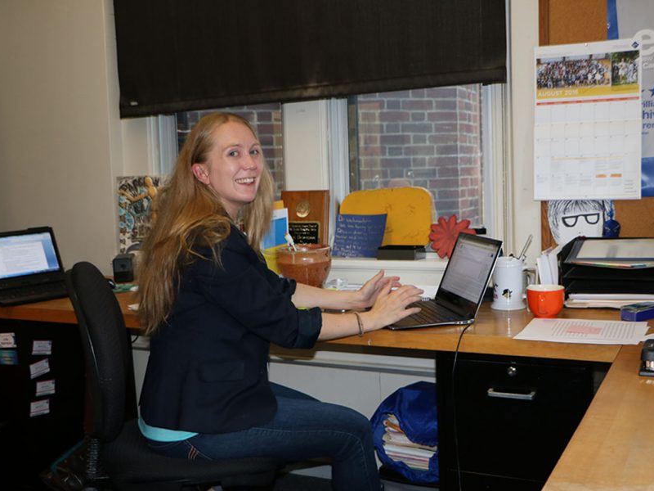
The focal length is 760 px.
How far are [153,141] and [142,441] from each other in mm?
1815

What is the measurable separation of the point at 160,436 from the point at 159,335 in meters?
0.23

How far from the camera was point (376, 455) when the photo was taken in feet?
9.27

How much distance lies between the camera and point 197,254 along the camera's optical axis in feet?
5.66

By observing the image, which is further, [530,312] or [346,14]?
[346,14]

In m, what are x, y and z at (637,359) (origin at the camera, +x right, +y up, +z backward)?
(0.66, -0.24, -1.62)

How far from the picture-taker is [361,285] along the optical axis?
8.79ft

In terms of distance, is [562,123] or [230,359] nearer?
[230,359]

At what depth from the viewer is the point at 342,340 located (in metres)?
2.02

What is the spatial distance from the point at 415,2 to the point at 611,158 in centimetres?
84

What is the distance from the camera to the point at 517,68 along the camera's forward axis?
2.49m

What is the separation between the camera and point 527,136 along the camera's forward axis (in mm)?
2498

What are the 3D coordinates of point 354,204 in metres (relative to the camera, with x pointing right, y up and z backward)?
(0.11, 0.16, -2.92)

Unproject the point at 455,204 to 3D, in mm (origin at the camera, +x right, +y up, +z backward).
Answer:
(484, 152, -2857)

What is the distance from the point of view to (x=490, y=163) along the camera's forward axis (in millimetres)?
2762

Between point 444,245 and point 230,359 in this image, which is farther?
point 444,245

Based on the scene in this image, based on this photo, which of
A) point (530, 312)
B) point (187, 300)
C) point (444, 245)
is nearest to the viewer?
point (187, 300)

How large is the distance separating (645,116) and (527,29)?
0.47 metres

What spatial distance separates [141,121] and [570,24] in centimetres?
182

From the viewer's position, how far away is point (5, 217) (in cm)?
350

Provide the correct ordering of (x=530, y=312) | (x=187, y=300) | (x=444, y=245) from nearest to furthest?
(x=187, y=300) < (x=530, y=312) < (x=444, y=245)

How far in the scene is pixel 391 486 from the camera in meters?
2.40

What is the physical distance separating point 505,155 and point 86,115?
177cm
